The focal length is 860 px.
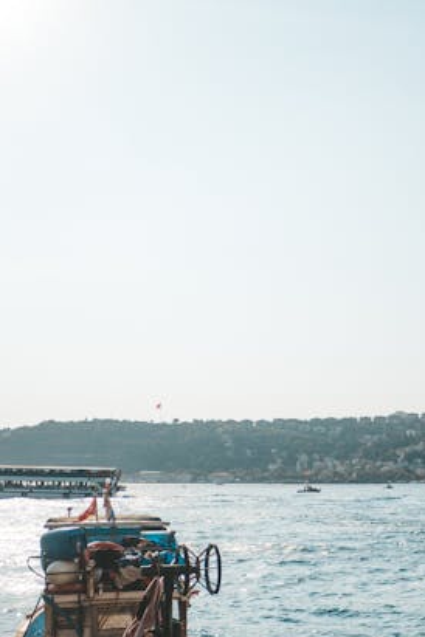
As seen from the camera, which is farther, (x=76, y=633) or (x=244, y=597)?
(x=244, y=597)

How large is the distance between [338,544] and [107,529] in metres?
47.5

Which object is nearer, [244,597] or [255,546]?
[244,597]

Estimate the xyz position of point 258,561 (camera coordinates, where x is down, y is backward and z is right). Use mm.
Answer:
(14754, -50760, 2747)

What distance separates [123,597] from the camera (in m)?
13.8

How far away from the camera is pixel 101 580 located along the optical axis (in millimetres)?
13836

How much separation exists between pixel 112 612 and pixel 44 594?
1151mm

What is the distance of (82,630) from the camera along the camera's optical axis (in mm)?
13712

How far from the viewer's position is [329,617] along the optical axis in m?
31.0

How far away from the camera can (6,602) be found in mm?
36860

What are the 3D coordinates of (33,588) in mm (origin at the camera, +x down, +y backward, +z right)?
(13318, -41709, -8774)

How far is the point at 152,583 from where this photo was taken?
12.2 m

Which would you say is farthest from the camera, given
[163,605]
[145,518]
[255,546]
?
[255,546]

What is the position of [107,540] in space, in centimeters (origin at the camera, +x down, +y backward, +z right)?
(409, -1558, -191)

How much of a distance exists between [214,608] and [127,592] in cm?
2187

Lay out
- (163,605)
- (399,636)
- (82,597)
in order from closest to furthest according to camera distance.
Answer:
1. (163,605)
2. (82,597)
3. (399,636)

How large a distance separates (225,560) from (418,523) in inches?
1203

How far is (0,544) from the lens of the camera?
2565 inches

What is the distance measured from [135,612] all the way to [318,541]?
2030 inches

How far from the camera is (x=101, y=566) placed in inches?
544

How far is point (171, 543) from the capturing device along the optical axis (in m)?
15.6

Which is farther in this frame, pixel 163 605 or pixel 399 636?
pixel 399 636

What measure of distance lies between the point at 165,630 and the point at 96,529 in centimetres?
506
